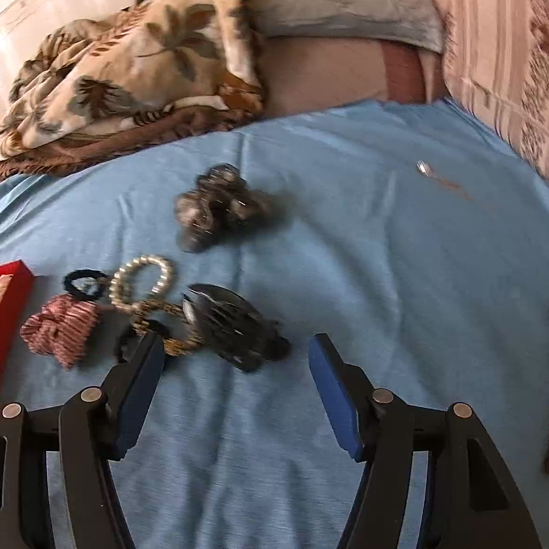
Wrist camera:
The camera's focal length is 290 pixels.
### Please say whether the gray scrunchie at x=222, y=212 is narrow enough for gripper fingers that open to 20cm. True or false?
True.

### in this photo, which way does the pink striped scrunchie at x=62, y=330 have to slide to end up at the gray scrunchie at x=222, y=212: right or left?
Right.

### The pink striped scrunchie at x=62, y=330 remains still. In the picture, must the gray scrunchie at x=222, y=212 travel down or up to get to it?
Down.

